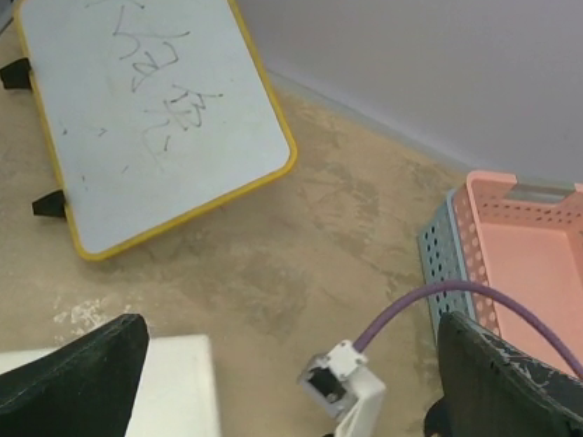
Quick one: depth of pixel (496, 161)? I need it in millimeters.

About 698 mm.

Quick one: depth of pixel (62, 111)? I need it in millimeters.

About 522 mm.

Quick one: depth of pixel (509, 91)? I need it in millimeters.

About 607 mm.

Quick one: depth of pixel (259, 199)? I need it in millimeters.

About 588 mm.

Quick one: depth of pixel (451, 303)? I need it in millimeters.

About 538 mm.

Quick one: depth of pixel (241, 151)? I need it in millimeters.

About 465 mm.

